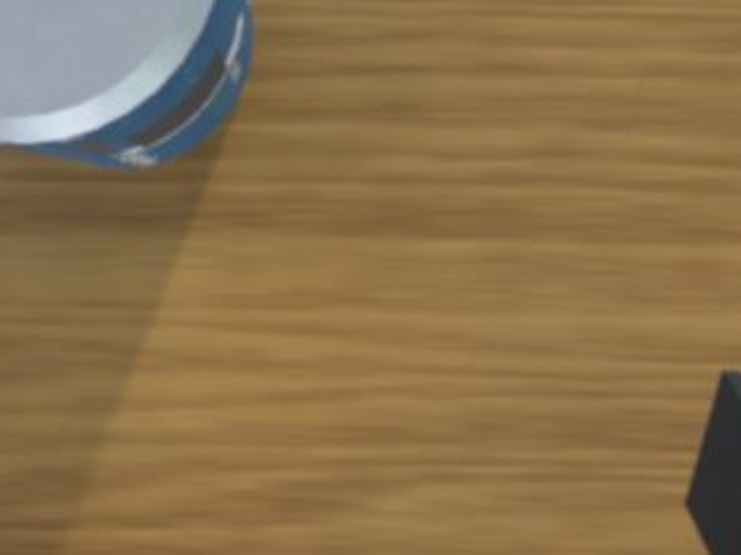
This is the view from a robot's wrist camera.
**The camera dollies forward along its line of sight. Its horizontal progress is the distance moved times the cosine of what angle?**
roughly 84 degrees

